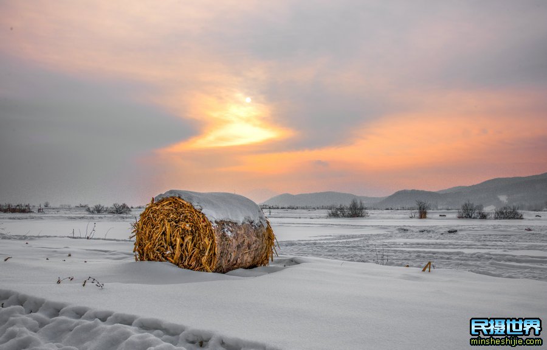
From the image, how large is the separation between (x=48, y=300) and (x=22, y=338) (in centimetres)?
68

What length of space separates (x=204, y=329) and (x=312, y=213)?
3686 cm

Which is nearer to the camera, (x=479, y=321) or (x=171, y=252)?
(x=479, y=321)

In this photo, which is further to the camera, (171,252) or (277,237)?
(277,237)

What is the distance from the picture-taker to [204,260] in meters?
5.20

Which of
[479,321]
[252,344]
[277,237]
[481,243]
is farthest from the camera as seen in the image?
[277,237]

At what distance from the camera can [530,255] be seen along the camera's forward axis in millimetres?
8078

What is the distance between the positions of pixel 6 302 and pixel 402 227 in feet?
53.9

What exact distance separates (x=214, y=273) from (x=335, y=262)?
2302 millimetres

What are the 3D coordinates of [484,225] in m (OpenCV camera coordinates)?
(10.20, 2.44, 18.27)

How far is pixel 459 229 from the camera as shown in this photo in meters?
16.2

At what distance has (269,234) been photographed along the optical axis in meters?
6.40

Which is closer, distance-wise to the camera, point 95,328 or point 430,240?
point 95,328

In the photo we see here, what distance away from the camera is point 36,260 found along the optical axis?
225 inches

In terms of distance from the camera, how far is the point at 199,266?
5.24m

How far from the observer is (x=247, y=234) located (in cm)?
586

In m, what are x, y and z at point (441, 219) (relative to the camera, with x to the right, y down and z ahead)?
(11.23, 2.96, 25.20)

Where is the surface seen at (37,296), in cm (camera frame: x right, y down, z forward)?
(-221, 113, 354)

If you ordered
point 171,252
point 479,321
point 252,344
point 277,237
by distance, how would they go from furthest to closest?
point 277,237 > point 171,252 > point 479,321 > point 252,344

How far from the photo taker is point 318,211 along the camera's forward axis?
45.4 m

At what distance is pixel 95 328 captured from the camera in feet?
9.77

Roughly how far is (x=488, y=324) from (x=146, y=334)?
2696mm

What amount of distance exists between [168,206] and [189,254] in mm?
783
